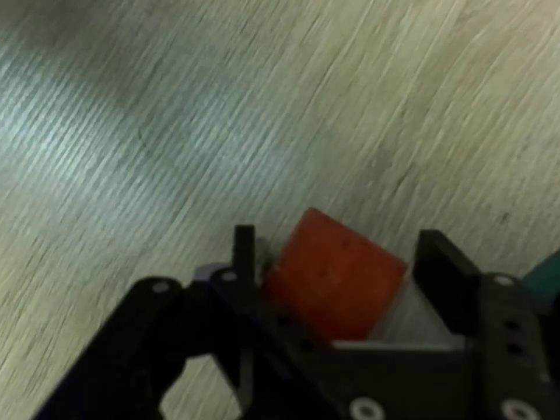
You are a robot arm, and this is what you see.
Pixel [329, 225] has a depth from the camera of 15.2 centimeters.
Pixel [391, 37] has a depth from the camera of 19.2 centimeters.
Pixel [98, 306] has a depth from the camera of 18.2 centimeters.
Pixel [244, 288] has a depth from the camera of 12.0 centimeters.
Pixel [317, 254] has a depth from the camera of 14.8 centimeters.
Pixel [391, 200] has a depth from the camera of 18.7 centimeters.
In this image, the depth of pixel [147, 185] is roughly 18.6 centimeters.
